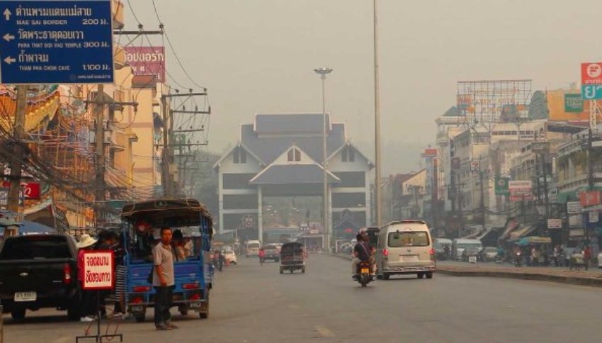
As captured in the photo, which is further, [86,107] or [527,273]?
[86,107]

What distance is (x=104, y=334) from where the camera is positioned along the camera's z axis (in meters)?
17.9

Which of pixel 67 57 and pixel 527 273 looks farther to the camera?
pixel 527 273

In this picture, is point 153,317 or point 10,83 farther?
point 153,317

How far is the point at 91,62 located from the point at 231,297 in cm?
1249

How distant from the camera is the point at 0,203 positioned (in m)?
38.1

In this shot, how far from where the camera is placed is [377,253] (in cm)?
4278

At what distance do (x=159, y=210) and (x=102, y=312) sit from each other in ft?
11.8

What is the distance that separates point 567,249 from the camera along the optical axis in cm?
7562

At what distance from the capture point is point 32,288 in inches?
880

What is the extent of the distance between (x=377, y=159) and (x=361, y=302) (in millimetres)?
37741

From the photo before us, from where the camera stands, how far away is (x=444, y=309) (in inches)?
855

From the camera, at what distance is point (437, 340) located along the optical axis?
15273 millimetres

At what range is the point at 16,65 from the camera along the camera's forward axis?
66.2 ft

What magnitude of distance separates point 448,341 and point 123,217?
887 centimetres

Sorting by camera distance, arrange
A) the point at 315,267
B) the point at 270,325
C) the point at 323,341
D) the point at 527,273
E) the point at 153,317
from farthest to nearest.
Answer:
the point at 315,267, the point at 527,273, the point at 153,317, the point at 270,325, the point at 323,341

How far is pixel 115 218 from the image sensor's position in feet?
152

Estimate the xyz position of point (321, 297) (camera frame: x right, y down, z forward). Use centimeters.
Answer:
(51, 317, 2922)

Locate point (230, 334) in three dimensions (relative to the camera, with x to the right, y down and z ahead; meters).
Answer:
(-1.08, 2.50, 17.72)

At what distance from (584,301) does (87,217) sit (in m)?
44.9

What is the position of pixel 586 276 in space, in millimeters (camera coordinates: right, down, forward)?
(7882, 2901, 31953)

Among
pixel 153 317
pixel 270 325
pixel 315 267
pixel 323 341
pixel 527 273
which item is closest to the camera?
pixel 323 341

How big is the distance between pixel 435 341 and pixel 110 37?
350 inches
